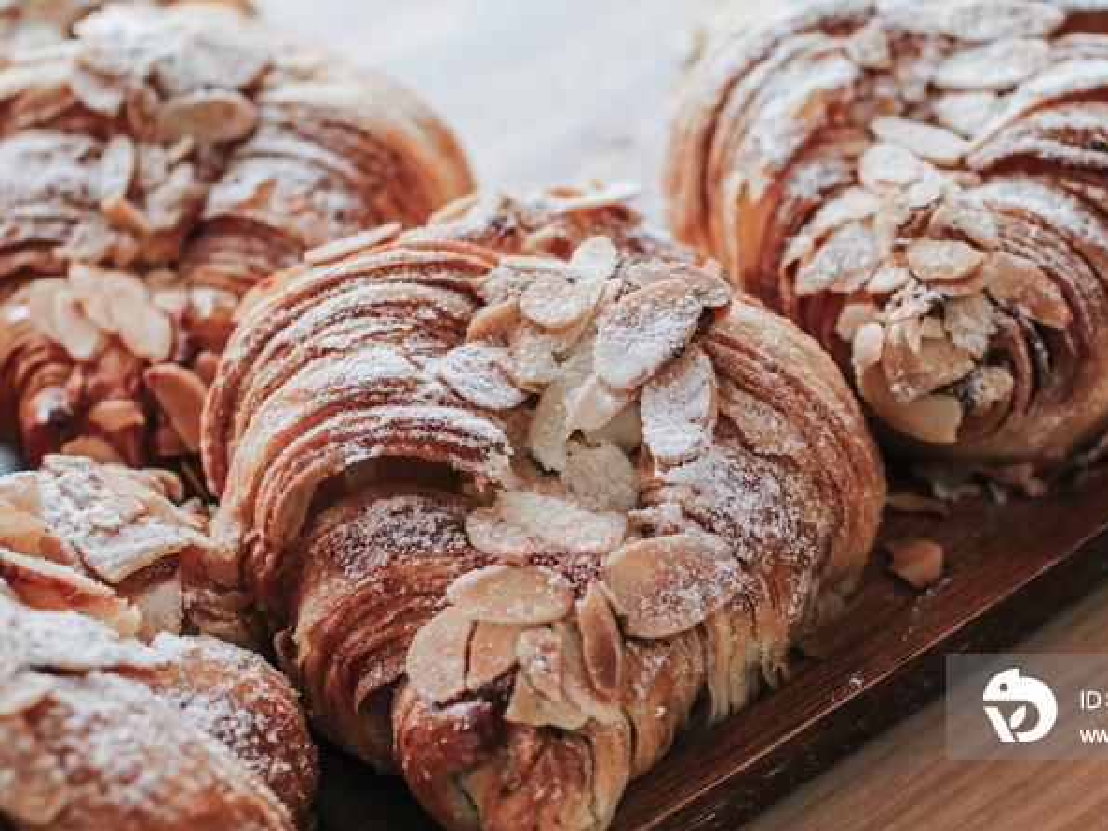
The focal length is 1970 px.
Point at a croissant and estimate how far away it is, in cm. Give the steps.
Position in the image: (527, 504)
Edges: (203, 442), (863, 559)
Size in pixels = sqrt((863 - 203)**2 + (559 - 442)**2) = 670 px
True size ~ 9.7 cm
Distance = focal length * true size / size in pixels = 1970 * 9.7 / 670 = 28.5 cm
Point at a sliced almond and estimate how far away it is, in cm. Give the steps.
Position in the image: (671, 582)
Edges: (611, 595), (740, 567)
Size in pixels = sqrt((740 - 611)**2 + (595 - 567)**2) = 132 px
True size ~ 1.8 cm
Distance = focal length * true size / size in pixels = 1970 * 1.8 / 132 = 26.9 cm
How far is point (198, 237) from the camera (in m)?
0.34
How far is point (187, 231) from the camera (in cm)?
34.3
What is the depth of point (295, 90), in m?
0.36
